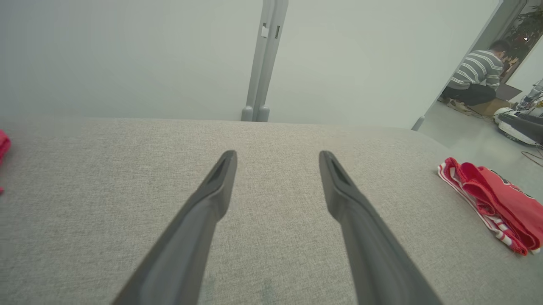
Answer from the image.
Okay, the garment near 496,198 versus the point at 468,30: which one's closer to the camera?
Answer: garment near 496,198
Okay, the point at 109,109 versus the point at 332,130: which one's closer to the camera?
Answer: point at 332,130
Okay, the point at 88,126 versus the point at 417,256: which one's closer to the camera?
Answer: point at 417,256
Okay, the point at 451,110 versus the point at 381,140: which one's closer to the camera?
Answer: point at 381,140
